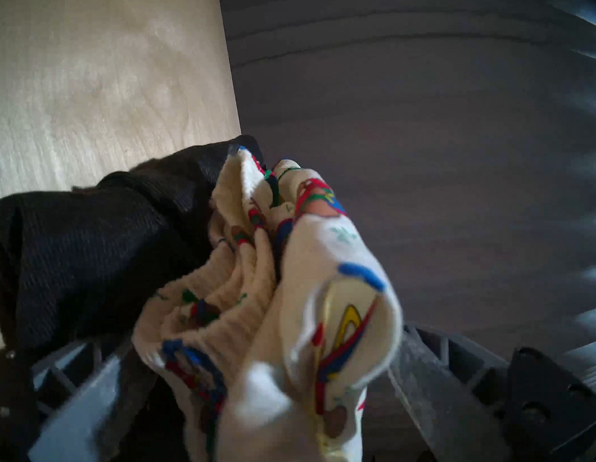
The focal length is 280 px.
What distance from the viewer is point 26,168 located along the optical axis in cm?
8.8

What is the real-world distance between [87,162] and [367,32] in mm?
897

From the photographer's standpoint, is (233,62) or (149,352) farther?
(233,62)

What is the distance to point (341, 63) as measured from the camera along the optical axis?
798 mm

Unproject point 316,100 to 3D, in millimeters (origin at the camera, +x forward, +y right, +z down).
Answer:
(840, 60, -402)

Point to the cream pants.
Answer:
[310, 275]

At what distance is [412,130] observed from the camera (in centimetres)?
85.2

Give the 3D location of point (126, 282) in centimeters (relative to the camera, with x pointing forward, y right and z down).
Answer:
(9.5, -6.4, 1.9)

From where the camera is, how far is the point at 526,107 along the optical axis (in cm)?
80.1

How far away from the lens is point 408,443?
1.218 meters

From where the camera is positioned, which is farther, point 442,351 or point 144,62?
point 144,62

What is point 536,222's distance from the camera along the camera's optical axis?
909 mm

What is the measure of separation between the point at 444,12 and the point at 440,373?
3.385 feet

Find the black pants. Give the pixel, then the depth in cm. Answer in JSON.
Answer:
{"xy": [84, 261], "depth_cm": 8.0}

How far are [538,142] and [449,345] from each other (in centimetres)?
113.2

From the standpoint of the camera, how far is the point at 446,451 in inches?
2.43

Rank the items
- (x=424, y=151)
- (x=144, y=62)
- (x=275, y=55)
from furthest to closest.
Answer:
(x=424, y=151)
(x=275, y=55)
(x=144, y=62)

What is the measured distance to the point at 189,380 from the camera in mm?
74

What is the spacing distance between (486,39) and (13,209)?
1.120 meters
